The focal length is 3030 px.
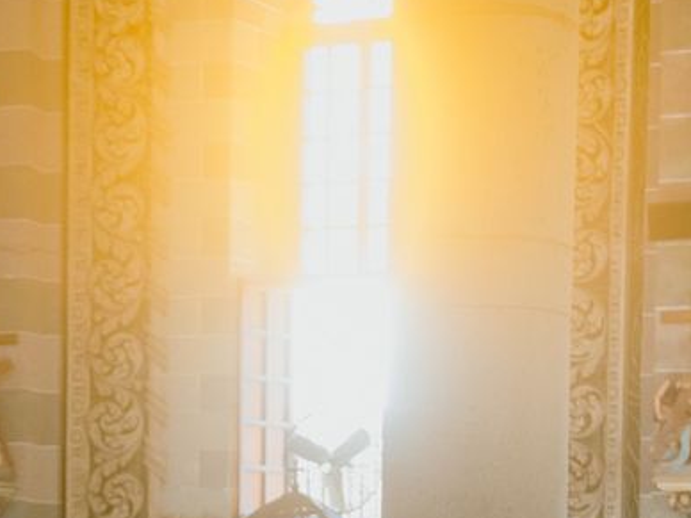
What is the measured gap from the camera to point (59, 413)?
17.1 m

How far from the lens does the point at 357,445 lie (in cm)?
1643

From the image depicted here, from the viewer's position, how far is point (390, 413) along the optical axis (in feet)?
22.7

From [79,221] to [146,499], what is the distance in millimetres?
1636

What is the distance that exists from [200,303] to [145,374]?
1.75 ft

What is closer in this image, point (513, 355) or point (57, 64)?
point (513, 355)

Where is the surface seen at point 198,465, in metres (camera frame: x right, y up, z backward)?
(-0.83, -1.16, -17.06)

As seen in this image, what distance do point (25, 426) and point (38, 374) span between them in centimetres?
32

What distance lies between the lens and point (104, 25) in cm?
1738

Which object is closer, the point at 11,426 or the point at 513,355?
the point at 513,355

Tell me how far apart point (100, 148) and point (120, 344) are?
3.72ft

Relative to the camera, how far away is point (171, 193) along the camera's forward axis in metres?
17.4

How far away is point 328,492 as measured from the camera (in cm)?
1701

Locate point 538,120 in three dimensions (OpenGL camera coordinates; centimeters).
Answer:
(44, 31, -686)

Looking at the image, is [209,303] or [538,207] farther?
[209,303]

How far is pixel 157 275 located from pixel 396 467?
10315 mm

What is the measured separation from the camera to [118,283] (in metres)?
17.1

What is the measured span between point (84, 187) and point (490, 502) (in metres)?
10.7

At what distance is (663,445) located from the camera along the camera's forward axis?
48.7ft

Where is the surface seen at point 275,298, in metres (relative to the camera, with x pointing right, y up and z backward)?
(-0.41, -0.23, -17.76)

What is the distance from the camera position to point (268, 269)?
18.0 metres
